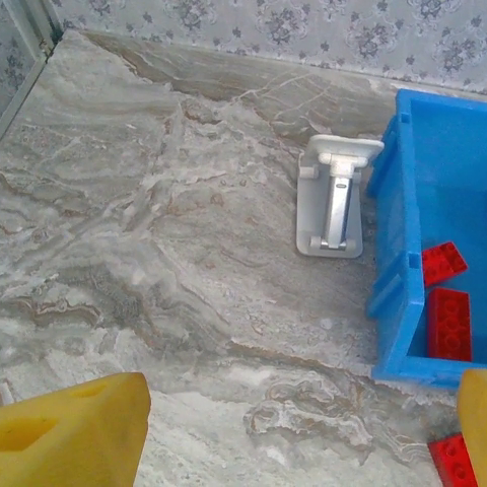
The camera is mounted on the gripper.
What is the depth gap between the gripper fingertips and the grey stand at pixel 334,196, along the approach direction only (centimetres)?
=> 27.7 centimetres from the fingertips.
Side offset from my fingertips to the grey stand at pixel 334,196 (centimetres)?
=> I'd say 3.0 centimetres to the right.
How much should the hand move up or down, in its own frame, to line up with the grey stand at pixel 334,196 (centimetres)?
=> It's 4.5 centimetres down.
